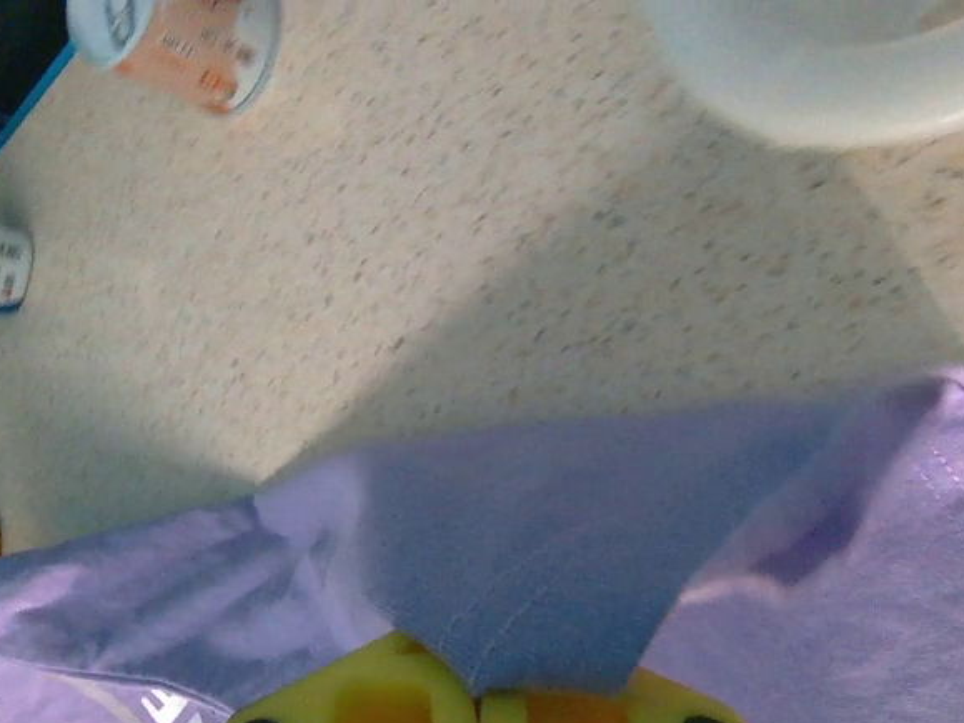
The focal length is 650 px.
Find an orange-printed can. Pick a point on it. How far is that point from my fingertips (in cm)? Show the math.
Where the fingertips would meet: pixel (480, 648), depth ≈ 9.3 cm
Orange-printed can: pixel (207, 50), depth ≈ 29.4 cm
Forward = object depth - fingertip depth = 29.4 - 9.3 = 20.1 cm
Right of the fingertips ≈ -12.1 cm
Down from the fingertips ≈ -19.7 cm
Distance = √(forward² + right² + down²) = √(20.1² + (-12.1)² + (-19.7)²) = 30.6 cm
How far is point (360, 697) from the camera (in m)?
0.071
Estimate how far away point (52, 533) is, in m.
0.443
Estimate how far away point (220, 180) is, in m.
0.340
